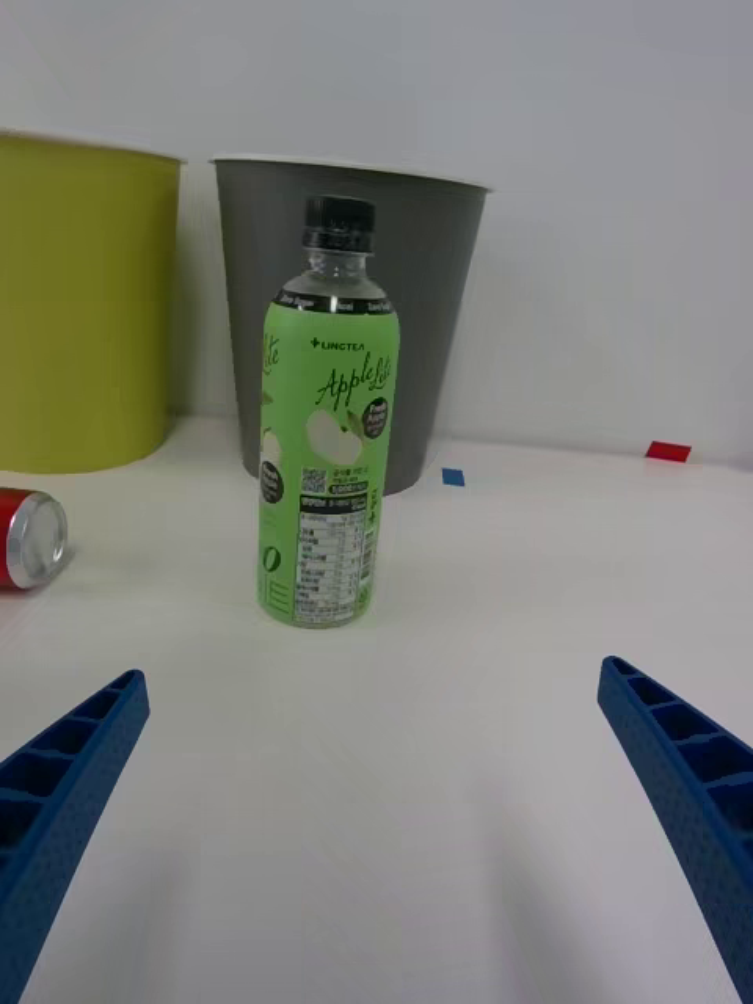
<question>Splitting the picture with one vertical line so the red can located at <35, 535> and the green bottle located at <330, 350> land on different sides, which side gets the green bottle located at <330, 350>: left or right?
(A) left
(B) right</question>
<answer>(B)</answer>
<question>Scanning sideways across the image, starting from which edge, left or right, would the red can located at <35, 535> turn up sooner?
(A) left
(B) right</question>
<answer>(A)</answer>
<question>Ranking the objects by how close they appear to the image's bottom edge, closest first, does the red can located at <35, 535> rank above the green bottle located at <330, 350>?
(A) no
(B) yes</question>
<answer>(B)</answer>
<question>Tearing strips off a print of this image starting at its top, which of the green bottle located at <330, 350> or the red can located at <35, 535> is torn away first?
(A) the green bottle
(B) the red can</question>
<answer>(A)</answer>
